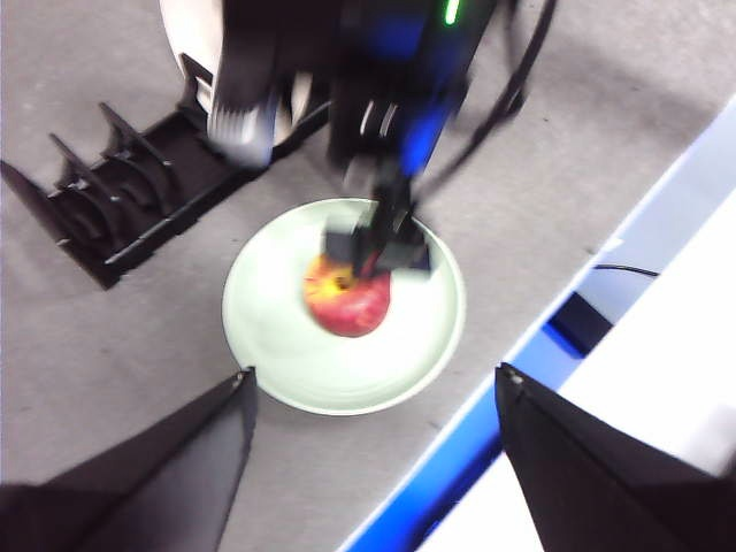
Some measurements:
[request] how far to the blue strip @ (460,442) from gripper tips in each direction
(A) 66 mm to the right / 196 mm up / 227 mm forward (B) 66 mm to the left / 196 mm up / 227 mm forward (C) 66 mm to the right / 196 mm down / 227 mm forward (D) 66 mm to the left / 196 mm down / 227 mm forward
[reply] (C)
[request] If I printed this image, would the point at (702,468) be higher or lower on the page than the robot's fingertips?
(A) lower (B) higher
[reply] (A)
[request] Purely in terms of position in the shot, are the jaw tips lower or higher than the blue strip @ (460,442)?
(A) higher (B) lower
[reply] (A)
